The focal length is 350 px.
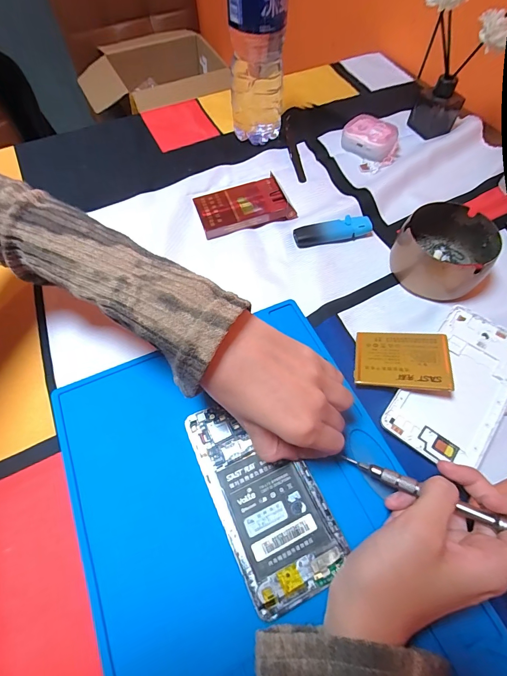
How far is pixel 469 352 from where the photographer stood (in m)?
0.302

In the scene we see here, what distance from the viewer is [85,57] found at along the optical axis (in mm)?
1026

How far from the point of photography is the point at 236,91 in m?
0.423

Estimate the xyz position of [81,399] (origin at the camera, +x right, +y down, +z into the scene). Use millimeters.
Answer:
(-143, 51, 291)

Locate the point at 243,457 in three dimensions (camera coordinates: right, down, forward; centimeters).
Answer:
(-0.8, 9.0, 26.2)

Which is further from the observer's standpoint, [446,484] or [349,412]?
[349,412]

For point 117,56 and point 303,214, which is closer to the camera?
point 303,214

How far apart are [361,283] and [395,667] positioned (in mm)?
285

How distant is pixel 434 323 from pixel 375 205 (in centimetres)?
16.3

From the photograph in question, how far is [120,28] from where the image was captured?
1.039 metres

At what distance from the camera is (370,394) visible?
29.4 centimetres

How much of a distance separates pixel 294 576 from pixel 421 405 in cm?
15.7

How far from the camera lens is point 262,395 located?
8.01 inches

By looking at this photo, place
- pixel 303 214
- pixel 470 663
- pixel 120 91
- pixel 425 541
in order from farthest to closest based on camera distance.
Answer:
pixel 120 91 → pixel 303 214 → pixel 470 663 → pixel 425 541

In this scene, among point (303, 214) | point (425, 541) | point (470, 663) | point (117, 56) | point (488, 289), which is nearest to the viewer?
point (425, 541)

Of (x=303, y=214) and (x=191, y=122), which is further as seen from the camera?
(x=191, y=122)

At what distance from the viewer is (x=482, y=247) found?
0.346 m

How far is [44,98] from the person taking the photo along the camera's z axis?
0.980 metres

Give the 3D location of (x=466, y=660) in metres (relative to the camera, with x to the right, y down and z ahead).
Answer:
(0.126, 0.191, 0.207)

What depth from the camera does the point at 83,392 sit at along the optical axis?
29.3 cm

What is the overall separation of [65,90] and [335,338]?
1.132 metres

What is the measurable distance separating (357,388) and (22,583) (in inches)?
10.84

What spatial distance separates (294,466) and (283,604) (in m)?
0.083
